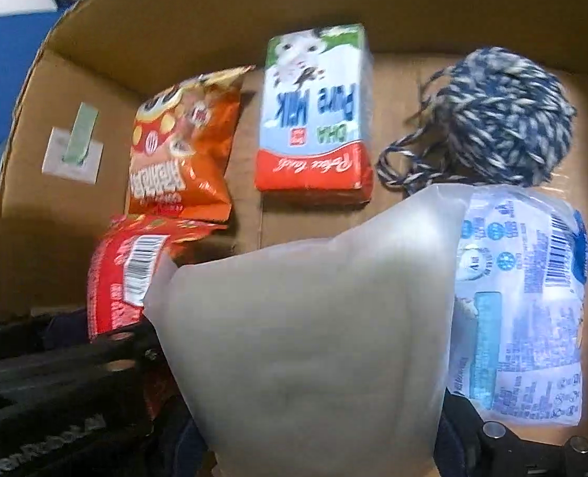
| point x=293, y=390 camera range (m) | 0.082 |
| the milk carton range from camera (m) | 0.125 |
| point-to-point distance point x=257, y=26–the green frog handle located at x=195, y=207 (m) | Green frog handle not visible. |
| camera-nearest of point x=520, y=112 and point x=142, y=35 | point x=520, y=112 |
